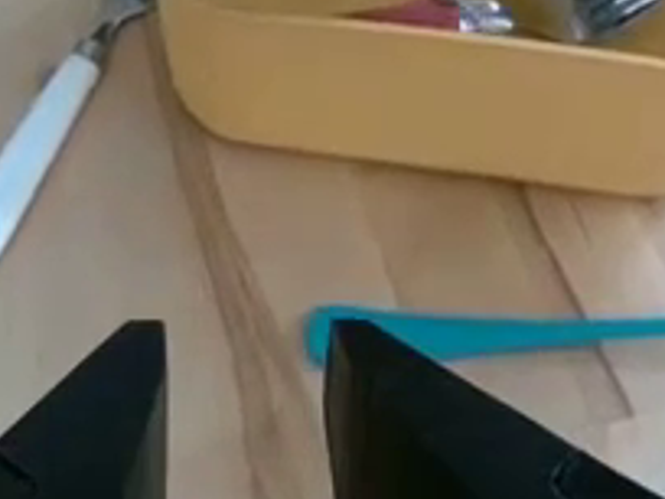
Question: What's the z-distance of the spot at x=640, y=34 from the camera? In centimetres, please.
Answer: 39.1 cm.

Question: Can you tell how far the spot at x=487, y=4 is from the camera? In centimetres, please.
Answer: 38.7 cm.

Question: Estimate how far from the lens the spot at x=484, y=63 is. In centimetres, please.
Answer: 29.1 cm.

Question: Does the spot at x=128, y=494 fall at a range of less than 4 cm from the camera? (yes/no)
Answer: No.

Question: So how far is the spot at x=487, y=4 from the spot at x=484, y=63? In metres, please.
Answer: 0.104 m.

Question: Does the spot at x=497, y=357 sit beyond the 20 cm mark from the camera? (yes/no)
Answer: Yes.

